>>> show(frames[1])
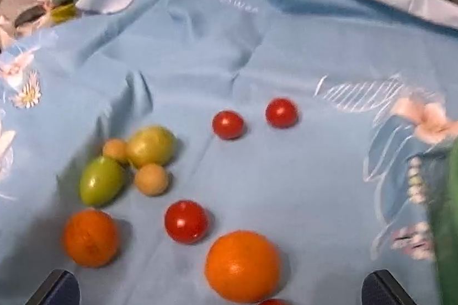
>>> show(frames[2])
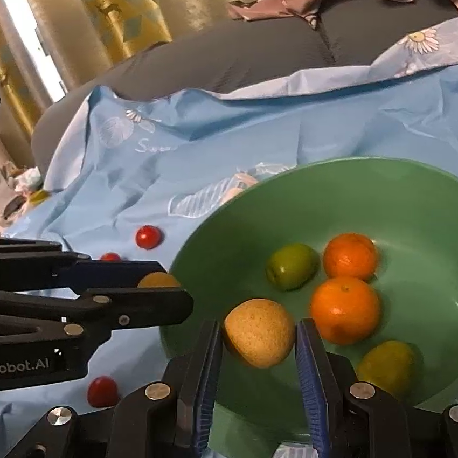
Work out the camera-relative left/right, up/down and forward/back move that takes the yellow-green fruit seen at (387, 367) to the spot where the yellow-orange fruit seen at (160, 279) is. left: 118 mm; up: 46 mm; forward: 7 mm
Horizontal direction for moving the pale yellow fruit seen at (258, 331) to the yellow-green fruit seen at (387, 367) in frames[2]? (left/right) right
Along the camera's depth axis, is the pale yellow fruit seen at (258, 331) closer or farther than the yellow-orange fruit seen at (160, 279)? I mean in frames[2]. closer
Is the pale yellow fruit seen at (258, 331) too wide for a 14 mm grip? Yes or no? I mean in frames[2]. yes
